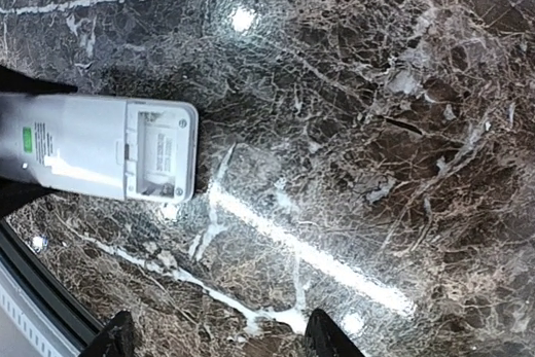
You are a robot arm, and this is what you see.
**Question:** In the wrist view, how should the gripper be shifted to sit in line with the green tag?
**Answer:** 112mm left, 18mm up

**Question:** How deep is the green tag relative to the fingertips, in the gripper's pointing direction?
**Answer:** 107mm

